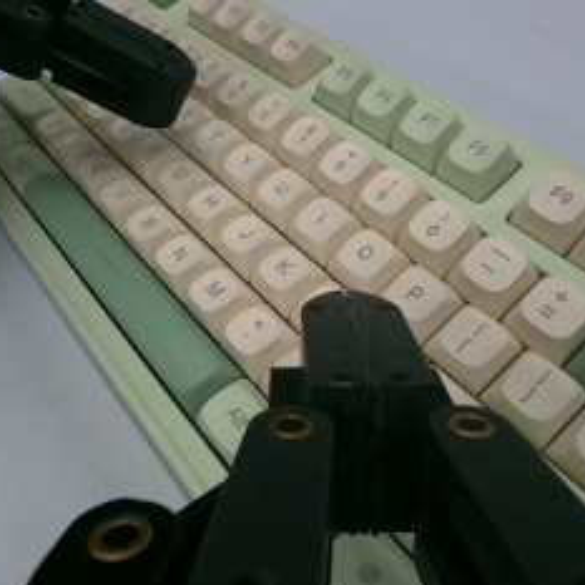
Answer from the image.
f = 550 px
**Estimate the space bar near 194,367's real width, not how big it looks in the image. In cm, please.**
1.7

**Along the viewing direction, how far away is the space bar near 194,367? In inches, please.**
5.8

